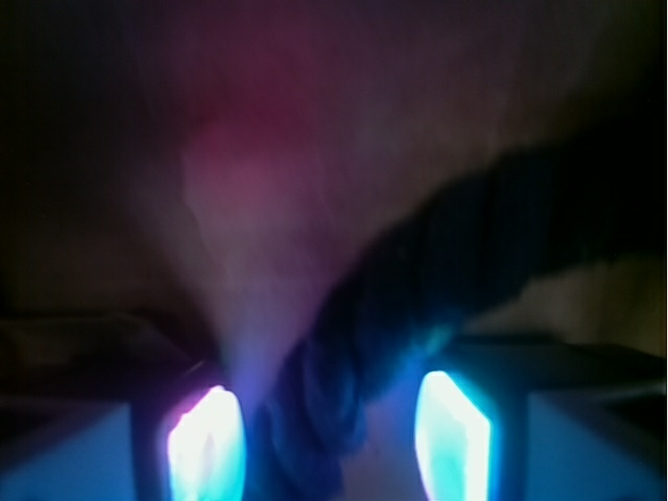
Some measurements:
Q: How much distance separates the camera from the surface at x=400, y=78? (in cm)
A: 7.7 cm.
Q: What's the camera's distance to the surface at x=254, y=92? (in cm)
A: 7.6 cm.
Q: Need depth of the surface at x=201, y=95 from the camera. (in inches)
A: 3.0 in.
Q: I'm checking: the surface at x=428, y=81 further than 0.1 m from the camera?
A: Nope.
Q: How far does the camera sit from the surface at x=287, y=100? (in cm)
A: 7.7 cm.
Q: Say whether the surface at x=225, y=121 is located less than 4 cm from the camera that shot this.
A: Nope.
